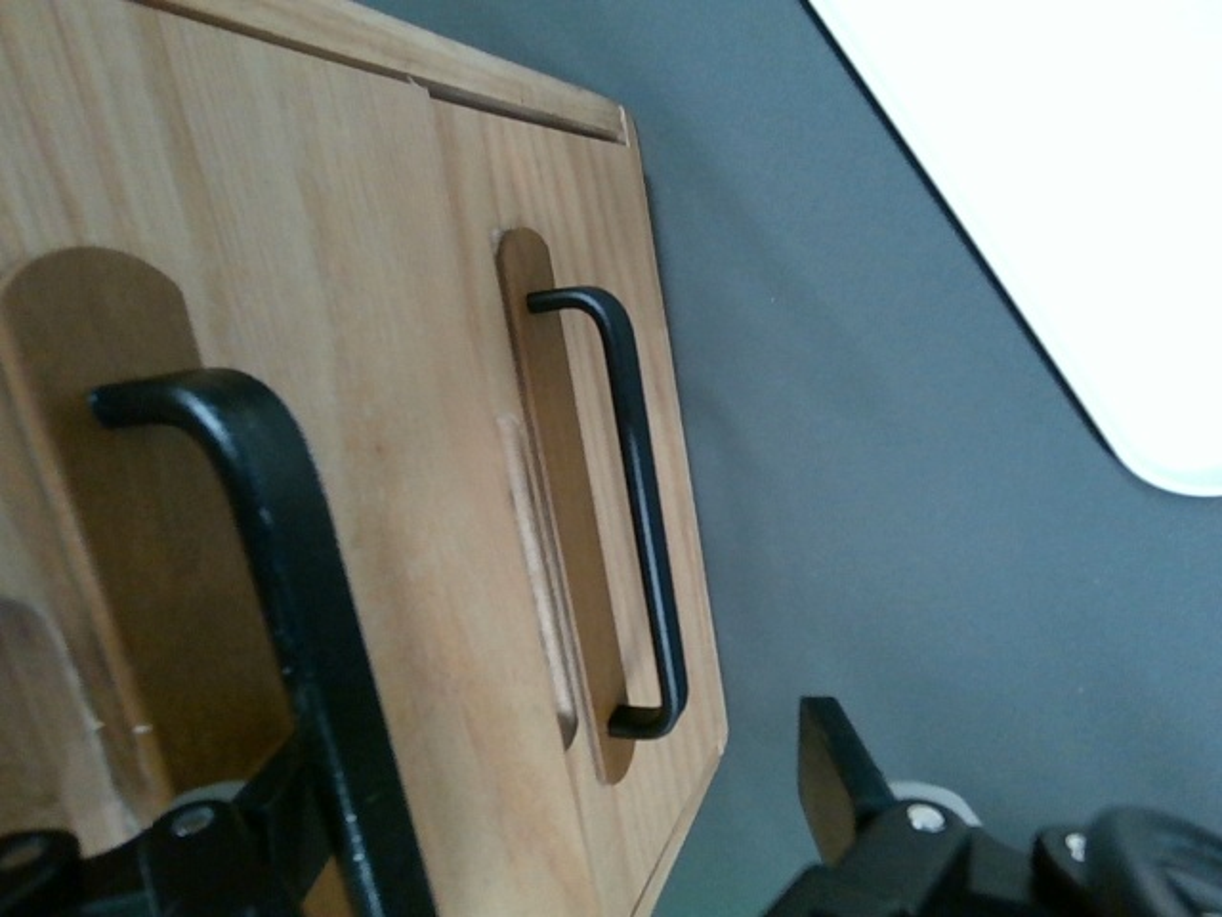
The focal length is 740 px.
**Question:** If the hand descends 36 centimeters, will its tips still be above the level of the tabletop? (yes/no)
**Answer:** No.

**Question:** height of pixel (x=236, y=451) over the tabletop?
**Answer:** About 28.2 centimeters.

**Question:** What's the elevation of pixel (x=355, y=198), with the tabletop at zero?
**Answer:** About 20.7 centimeters.

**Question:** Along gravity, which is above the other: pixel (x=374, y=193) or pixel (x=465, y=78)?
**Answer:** Pixel (x=374, y=193).

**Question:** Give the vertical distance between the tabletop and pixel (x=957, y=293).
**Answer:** About 0.0 centimeters.

